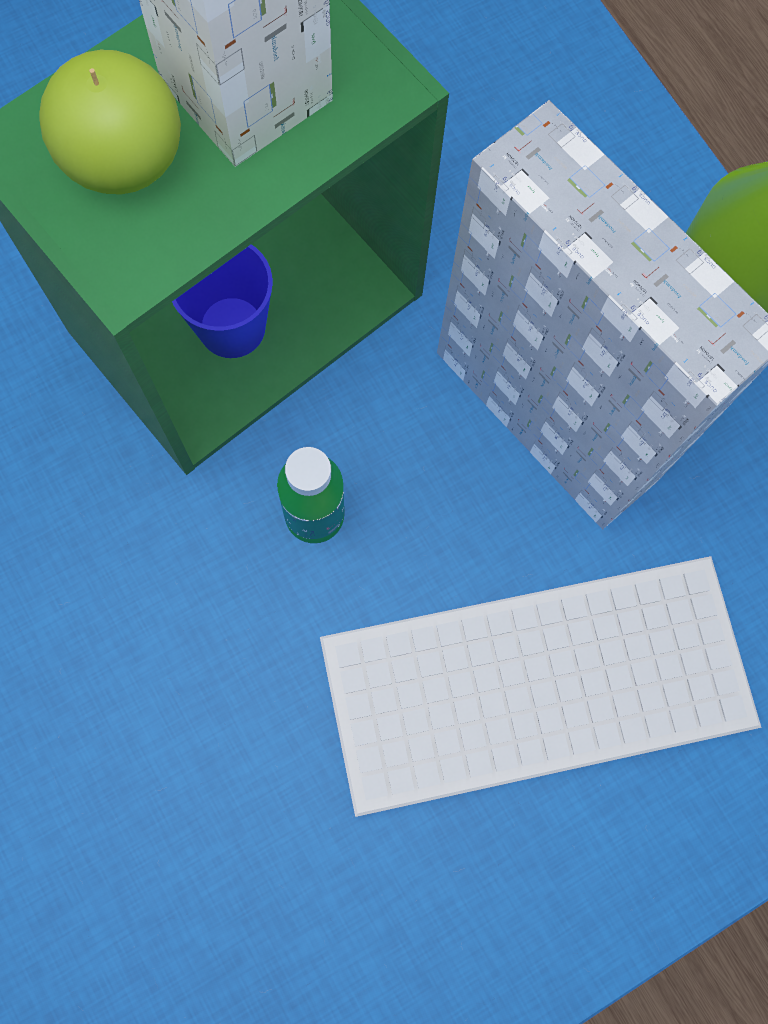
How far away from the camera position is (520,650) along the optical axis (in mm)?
798

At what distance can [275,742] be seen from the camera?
0.791 meters

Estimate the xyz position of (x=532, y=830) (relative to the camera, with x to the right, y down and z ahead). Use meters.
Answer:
(0.106, 0.228, 0.780)

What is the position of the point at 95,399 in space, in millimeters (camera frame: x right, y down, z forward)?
(-227, -88, 854)

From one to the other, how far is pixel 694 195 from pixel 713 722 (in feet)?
1.437

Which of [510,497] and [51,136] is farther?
[510,497]

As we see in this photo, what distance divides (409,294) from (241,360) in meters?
0.145

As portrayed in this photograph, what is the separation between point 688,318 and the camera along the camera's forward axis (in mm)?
585

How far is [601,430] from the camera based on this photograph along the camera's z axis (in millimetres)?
714

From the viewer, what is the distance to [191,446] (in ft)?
2.749

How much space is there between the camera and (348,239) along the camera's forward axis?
886 millimetres

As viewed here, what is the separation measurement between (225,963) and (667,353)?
505mm

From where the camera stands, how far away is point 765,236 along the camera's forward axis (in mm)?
613

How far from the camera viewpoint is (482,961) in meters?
0.756

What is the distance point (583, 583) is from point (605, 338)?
0.245 m

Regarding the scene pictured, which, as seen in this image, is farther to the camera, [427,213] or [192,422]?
[192,422]
